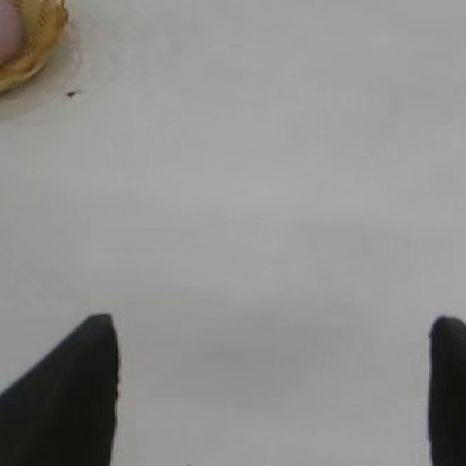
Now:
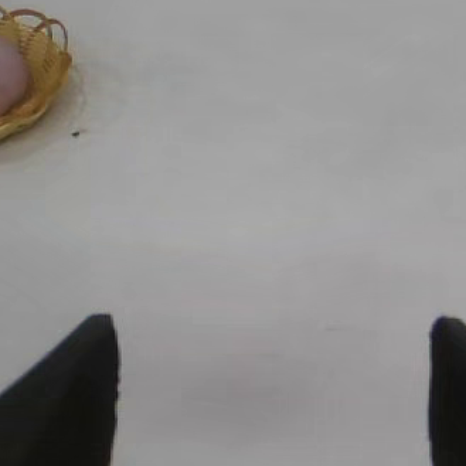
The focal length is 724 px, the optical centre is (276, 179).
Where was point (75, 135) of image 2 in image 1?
[71, 94]
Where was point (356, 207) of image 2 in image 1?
[359, 183]
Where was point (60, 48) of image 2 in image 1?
[56, 3]
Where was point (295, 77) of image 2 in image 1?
[300, 43]
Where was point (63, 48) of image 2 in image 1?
[59, 3]
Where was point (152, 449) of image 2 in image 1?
[145, 424]
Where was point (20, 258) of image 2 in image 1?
[12, 222]
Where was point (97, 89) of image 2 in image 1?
[94, 48]
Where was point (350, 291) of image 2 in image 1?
[351, 269]
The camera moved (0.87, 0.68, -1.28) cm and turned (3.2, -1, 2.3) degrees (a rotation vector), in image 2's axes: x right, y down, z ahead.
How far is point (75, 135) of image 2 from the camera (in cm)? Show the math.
In image 1: (71, 94)
Lens distortion: small
With the camera's turn undone = (71, 94) rotated by (-3.2, 1, -2.3) degrees = (83, 143)
Shift in x = 83 - 75 = 8 px, too small to triangulate
Depth ≈ 47.1 cm
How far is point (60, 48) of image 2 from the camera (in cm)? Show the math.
In image 1: (56, 3)
Lens distortion: small
With the camera's turn undone = (56, 3) rotated by (-3.2, 1, -2.3) degrees = (66, 55)
Shift in y = 55 - 48 = 7 px, too small to triangulate
Depth ≈ 50.0 cm
